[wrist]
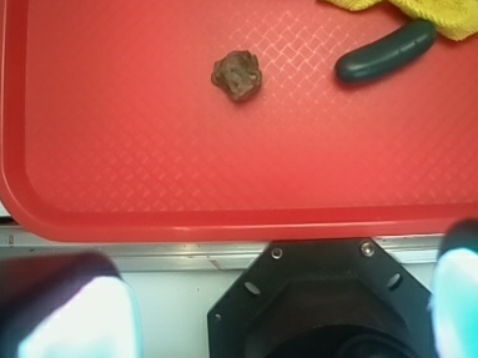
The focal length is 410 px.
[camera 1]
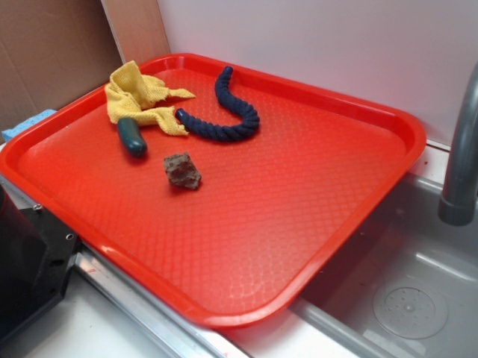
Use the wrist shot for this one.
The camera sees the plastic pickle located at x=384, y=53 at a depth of 11 inches.
